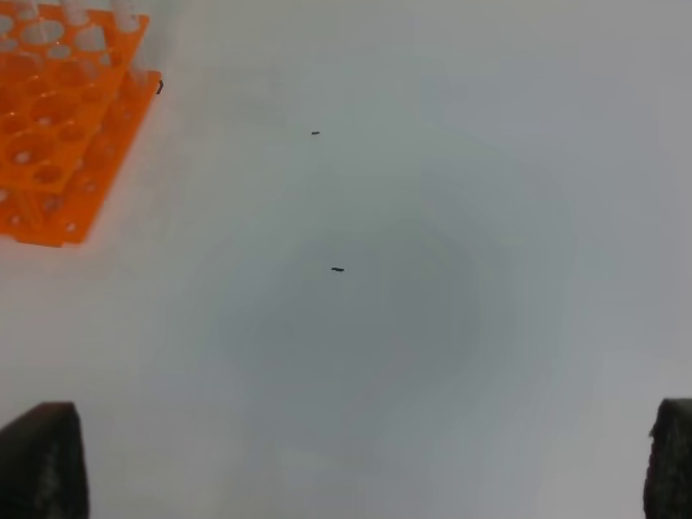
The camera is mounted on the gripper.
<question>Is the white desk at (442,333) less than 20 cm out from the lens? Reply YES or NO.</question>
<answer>NO</answer>
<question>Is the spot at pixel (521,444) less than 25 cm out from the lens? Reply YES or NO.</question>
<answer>NO</answer>
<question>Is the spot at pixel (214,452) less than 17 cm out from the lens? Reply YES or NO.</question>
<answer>NO</answer>
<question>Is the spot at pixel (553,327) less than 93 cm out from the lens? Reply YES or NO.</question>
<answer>YES</answer>
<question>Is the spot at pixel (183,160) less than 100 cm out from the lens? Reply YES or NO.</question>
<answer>YES</answer>
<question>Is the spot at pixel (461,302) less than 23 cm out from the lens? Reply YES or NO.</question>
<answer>NO</answer>
